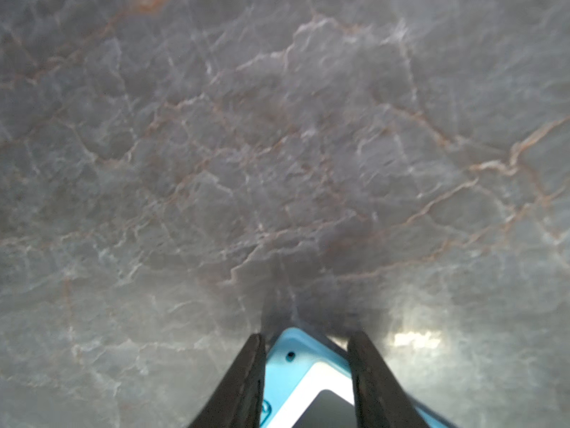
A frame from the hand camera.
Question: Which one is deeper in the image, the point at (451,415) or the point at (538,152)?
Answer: Of the point at (538,152) and the point at (451,415), the one with the larger depth is the point at (451,415).

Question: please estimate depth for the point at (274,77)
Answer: The range from the camera to the point at (274,77) is 8.0 cm.

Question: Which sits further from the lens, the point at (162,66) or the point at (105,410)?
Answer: Seen from the camera, of the point at (105,410) and the point at (162,66) the further one is the point at (105,410).

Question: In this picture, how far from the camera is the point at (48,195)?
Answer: From where the picture was taken, the point at (48,195) is about 10.5 cm away.

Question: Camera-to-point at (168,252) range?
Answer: In camera coordinates, the point at (168,252) has a depth of 10.0 cm.

